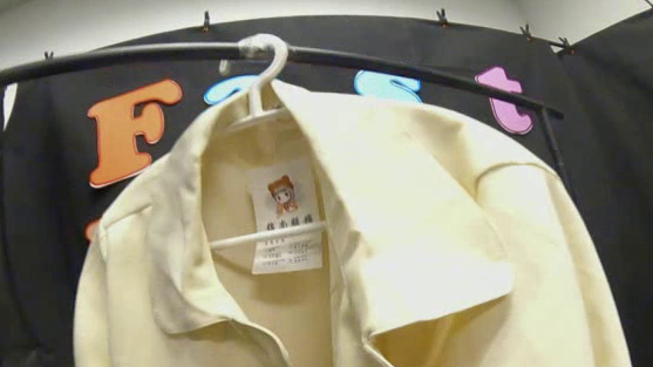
Check: pixel x=515, y=300 nearer than 30 centimetres to camera?

yes

Measured from the camera, is pixel x=398, y=80 farther than pixel x=236, y=194?

yes

What's the 3D distance pixel x=515, y=300 to pixel x=398, y=80? Give it in centimetres. No need to be exact. Say it as you would aloud.

one hundred twelve centimetres

Based on this photo, what's the distance between pixel x=610, y=205 and pixel x=133, y=164? Give it in centimetres. No need to be exact. Say it as you would aloud.

one hundred sixty-four centimetres

Pixel x=640, y=204 or pixel x=351, y=228, farther from camera?

pixel x=640, y=204

Which is the far one, pixel x=133, y=164 or pixel x=610, y=205?

pixel x=610, y=205

How far off is pixel x=351, y=228 from pixel x=640, y=204? Give it in centimetres. No need to be exact. Say it as you would aloud.

one hundred forty-two centimetres

